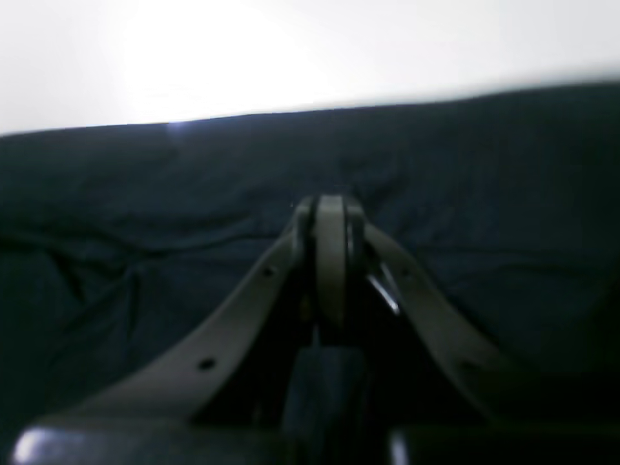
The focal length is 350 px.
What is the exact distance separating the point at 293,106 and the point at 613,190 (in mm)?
174

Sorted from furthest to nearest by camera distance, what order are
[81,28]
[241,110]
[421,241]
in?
[81,28]
[241,110]
[421,241]

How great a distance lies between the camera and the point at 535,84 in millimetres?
167

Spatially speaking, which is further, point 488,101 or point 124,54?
point 124,54

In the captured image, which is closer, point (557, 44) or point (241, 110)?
point (557, 44)

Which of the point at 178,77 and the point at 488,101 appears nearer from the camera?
the point at 488,101

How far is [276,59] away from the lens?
9.32 inches

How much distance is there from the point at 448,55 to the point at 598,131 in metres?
0.08

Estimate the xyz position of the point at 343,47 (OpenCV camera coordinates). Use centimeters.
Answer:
(2.1, -11.4, 21.8)

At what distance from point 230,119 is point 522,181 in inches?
7.03

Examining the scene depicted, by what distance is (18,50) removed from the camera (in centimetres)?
37.3

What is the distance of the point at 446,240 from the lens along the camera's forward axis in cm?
16.2

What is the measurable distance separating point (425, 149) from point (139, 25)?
26.9 centimetres

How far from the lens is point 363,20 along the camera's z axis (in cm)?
21.7

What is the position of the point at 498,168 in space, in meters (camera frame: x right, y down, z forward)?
(0.094, -0.032, 0.169)

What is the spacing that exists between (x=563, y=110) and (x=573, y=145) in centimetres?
1.8

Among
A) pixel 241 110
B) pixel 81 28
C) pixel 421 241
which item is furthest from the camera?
pixel 81 28

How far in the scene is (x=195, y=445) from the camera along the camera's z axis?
3.8 centimetres

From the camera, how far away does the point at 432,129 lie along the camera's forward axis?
0.605 feet

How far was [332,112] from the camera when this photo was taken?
0.21 metres

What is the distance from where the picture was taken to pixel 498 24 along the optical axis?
182 mm

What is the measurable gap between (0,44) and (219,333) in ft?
1.63

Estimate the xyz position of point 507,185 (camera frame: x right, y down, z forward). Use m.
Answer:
(0.097, -0.023, 0.166)
